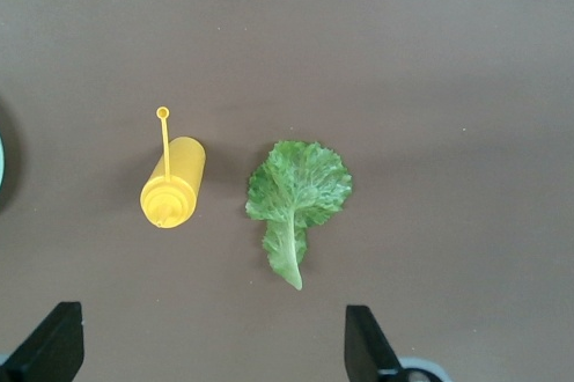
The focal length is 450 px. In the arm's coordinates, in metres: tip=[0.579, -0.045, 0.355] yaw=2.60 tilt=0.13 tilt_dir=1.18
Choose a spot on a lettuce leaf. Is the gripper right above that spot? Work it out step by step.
Lettuce leaf: at (296, 191)
Where the gripper would land: (229, 130)
Error right in the picture ≈ 0.075 m
Error up in the picture ≈ -0.069 m
Picture right, in the arm's axes = (cos(yaw), sin(yaw)) = (cos(2.60), sin(2.60)) = (-0.857, 0.516)
Picture up, in the arm's axes = (-sin(yaw), cos(yaw)) = (-0.516, -0.857)
Move = error right * picture right + error up * picture up = 0.075 * (-0.857, 0.516) + (-0.069) * (-0.516, -0.857) = (-0.029, 0.098) m
Target = tip + move = (0.579, -0.045) + (-0.029, 0.098) = (0.550, 0.053) m
Length of the move = sqrt((-0.029)^2 + 0.098^2) = 0.102 m
Lined up (within 0.02 m)? 0.102 >= 0.02, so no
